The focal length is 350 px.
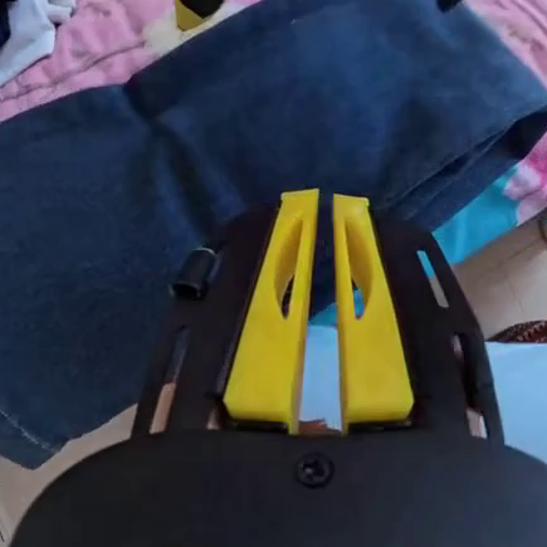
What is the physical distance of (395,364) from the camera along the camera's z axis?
71 mm

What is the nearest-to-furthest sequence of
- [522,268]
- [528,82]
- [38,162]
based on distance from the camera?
1. [528,82]
2. [38,162]
3. [522,268]

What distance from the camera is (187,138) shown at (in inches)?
9.14

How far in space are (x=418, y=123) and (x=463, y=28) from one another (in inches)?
4.25

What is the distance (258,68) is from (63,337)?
236 mm

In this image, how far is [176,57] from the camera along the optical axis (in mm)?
234

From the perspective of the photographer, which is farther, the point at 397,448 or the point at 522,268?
the point at 522,268

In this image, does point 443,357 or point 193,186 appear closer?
point 443,357

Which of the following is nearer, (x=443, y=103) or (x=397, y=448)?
(x=397, y=448)

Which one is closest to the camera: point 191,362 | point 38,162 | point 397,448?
point 397,448

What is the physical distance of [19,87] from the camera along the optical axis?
11.40 inches

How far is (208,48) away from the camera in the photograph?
23.2 centimetres

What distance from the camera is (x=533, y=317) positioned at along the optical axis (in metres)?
0.725

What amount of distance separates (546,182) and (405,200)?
0.614 ft

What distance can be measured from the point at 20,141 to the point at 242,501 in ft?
1.003

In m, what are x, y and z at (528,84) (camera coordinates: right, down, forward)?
(0.189, -0.133, 0.192)

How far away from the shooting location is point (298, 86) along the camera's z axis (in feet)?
0.750

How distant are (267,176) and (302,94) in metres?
0.067

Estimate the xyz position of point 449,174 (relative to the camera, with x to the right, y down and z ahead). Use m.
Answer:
(0.123, -0.066, 0.221)

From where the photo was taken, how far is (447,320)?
0.252ft

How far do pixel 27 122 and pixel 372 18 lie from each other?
299 mm

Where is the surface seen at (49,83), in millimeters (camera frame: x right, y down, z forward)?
(-232, -171, 286)

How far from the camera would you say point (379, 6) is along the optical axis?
225 mm
